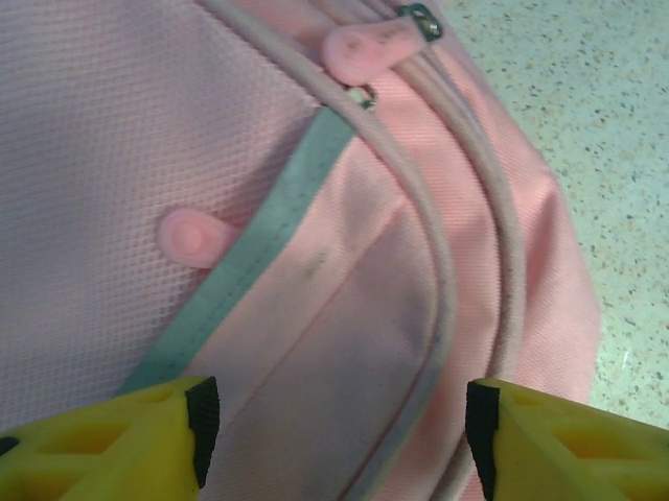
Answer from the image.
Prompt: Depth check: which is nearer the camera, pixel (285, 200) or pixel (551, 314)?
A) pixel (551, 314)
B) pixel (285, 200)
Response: B)

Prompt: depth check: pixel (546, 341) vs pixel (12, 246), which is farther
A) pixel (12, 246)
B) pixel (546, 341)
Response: B)

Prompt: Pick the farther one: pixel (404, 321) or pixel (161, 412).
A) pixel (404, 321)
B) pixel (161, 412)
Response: A)

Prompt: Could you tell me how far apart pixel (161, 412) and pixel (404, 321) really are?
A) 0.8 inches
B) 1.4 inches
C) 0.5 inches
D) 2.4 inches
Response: D)

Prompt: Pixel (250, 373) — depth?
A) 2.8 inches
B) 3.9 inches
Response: B)

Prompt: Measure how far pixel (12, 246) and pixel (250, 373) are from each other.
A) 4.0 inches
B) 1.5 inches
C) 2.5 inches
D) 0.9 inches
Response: C)

